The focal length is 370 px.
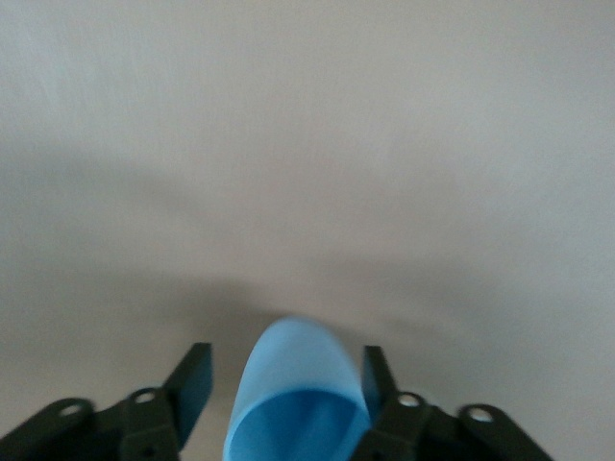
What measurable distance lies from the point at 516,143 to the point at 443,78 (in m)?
0.071

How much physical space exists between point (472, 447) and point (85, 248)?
0.809ft

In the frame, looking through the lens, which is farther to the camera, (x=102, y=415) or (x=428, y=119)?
(x=428, y=119)

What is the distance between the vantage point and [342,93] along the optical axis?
0.247 meters

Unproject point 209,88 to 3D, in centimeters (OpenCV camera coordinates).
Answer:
(-6.4, -9.3, 23.7)

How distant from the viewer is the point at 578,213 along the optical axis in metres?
0.276

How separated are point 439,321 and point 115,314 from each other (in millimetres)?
232

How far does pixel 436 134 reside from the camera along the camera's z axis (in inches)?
10.12

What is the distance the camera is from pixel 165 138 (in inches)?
9.42

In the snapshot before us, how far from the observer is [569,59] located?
257 millimetres

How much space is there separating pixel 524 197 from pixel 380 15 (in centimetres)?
16.3

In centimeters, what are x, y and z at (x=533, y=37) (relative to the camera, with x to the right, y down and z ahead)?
(15.3, -13.5, 25.2)

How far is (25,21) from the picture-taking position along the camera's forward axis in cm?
22.0

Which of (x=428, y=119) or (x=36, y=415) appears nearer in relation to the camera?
(x=36, y=415)

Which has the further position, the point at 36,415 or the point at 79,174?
the point at 79,174

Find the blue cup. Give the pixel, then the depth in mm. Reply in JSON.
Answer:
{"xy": [293, 400], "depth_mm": 241}

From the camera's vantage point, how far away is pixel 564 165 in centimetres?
26.9

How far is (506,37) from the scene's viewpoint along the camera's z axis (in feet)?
0.824
